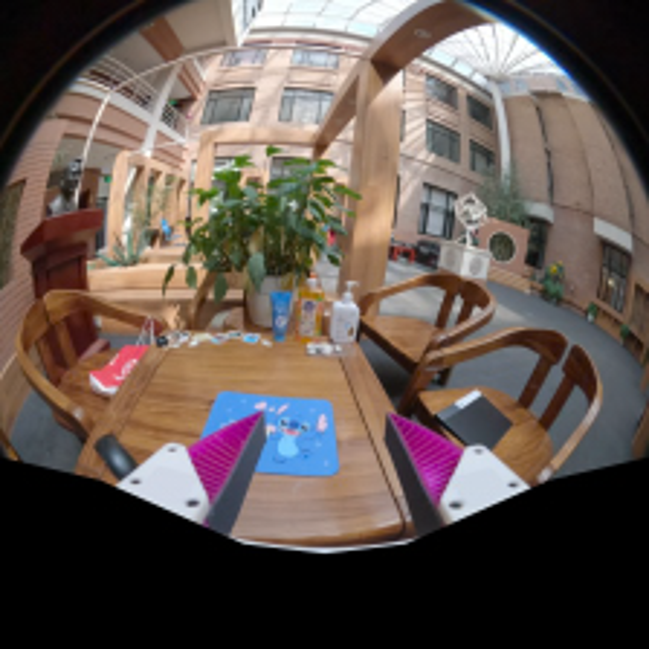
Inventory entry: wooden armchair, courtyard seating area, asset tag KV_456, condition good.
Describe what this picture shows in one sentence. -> A gripper with two pink-ridged fingers is held over a wooden table with a blue cartoon mat, some bottles and a leafy plant, with wooden chairs around it.
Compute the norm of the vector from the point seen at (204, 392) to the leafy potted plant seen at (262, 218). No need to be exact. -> 833 millimetres
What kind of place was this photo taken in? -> It was taken in a bright indoor courtyard with a glass roof and brick walls.
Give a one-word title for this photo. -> Atrium
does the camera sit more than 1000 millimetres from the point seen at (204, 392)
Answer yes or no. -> no
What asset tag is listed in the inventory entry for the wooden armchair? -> Asset tag KV_456
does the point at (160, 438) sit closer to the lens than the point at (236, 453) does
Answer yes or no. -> no
